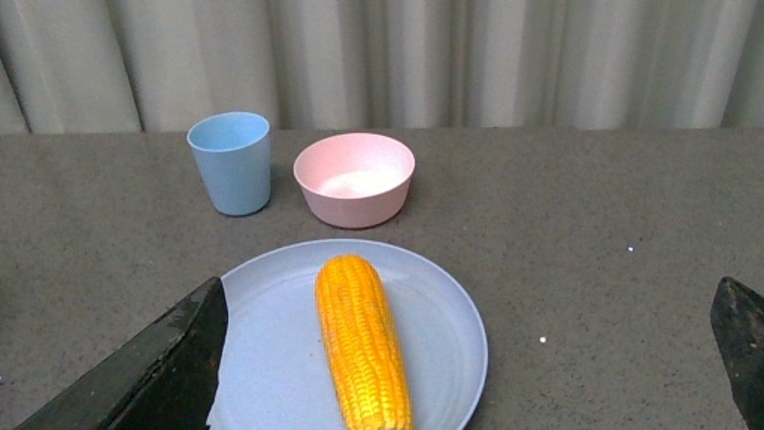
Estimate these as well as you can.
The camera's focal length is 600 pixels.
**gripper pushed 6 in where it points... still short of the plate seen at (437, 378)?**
Yes.

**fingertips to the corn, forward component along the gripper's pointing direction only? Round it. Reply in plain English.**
Along the tool axis, the corn sits beyond the tool tip by 7 in.

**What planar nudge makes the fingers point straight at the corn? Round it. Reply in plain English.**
Before approaching the corn, the arm must first move 1 in left and 9 in down.

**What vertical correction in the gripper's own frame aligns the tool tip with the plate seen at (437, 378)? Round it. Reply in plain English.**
The gripper's vertical error to the plate seen at (437, 378), expressed in its own frame, is 10 in down.

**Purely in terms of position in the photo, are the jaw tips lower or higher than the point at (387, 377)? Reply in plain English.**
In the photo, the jaw tips appear higher than the point at (387, 377).

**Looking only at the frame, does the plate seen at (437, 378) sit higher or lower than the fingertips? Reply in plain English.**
The plate seen at (437, 378) is lower in the frame.

